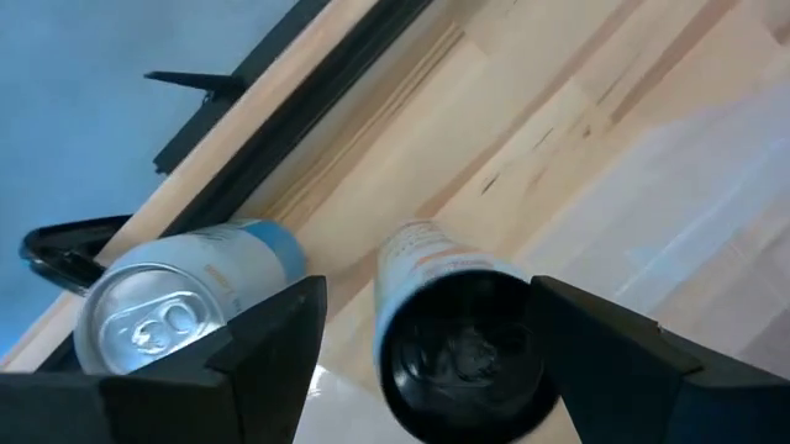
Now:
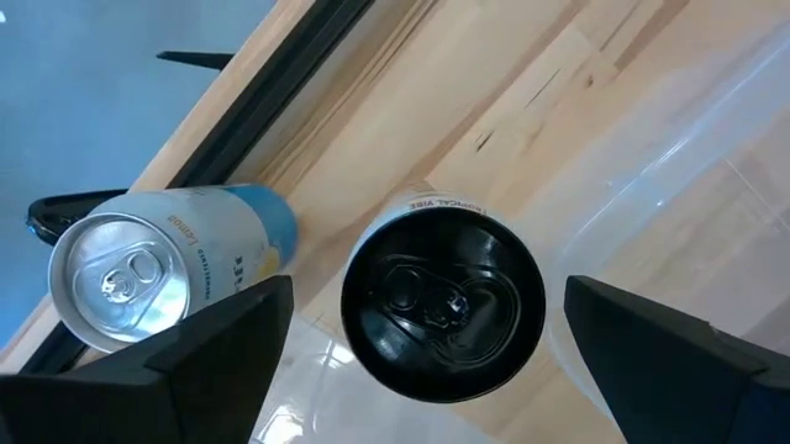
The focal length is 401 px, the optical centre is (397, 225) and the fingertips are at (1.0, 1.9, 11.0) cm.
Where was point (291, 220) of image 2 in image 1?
[302, 254]
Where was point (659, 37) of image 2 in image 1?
[650, 94]
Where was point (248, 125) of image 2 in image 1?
[259, 162]
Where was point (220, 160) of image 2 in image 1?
[227, 199]
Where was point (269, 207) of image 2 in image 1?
[282, 244]
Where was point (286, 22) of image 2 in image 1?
[301, 64]
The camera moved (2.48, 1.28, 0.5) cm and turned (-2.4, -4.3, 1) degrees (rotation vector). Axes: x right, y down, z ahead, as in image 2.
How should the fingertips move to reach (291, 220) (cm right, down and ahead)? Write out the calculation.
In image 1: (302, 254)
Lens distortion: small
Without the rotation = (302, 254) rotated by (2.4, 4.3, -1) degrees = (334, 238)
Disparity in x = 334 − 291 = 43 px
Pixels from centre = 334 − 397 = -63 px
Depth = (focal length × move right − pixels from centre × move ahead) ÷ disparity = (401 × 2.48 − (-63) × 0.5) ÷ 43 = (994.48 − (-31.5)) ÷ 43 = 1025.98 ÷ 43 = 23.9 cm
Right of the camera = (x − centre x) × depth ÷ focal length = (291 − 397) × 23.9 ÷ 401 = -6.3 cm
Down from the camera = (y − centre y) × depth ÷ focal length = (220 − 225) × 23.9 ÷ 401 = -0.3 cm
From the fingertips = (right, down, depth) − fingertips = (-6.3, -0.3, 23.9) − (1.0, 1.9, 11.0) = (-7.3, -2.2, 12.9) cm
Would the fingertips close on that exact spot? no
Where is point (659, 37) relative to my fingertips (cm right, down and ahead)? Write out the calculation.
In image 1: (650, 94)
Lens distortion: small
Without the rotation = (650, 94) rotated by (2.4, 4.3, -1) degrees = (696, 63)
Disparity in x = 696 − 659 = 37 px
Pixels from centre = 696 − 397 = 299 px
Depth = (focal length × move right − pixels from centre × move ahead) ÷ disparity = (401 × 2.48 − 299 × 0.5) ÷ 37 = (994.48 − 149.5) ÷ 37 = 844.98 ÷ 37 = 22.8 cm
Right of the camera ≈ 15.1 cm
Down from the camera ≈ -10.8 cm
From the fingertips = (right, down, depth) − fingertips = (15.1, -10.8, 22.8) − (1.0, 1.9, 11.0) = (14.1, -12.7, 11.8) cm
Would the fingertips close on that exact spot? no
